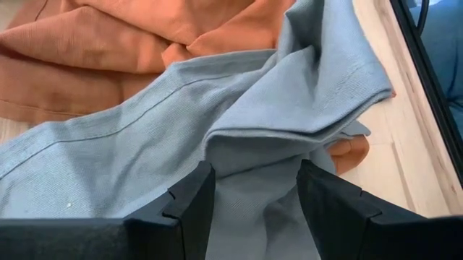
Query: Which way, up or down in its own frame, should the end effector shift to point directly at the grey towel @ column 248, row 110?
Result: up
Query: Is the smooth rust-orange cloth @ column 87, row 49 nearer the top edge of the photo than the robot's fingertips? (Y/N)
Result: Y
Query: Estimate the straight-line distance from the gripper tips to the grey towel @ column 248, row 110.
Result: roughly 0.029m
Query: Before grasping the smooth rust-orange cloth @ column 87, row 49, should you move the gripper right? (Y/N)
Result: N
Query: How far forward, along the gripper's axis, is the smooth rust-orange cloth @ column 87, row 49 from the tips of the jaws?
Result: roughly 0.054m
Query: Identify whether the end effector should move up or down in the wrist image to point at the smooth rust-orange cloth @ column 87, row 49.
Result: up
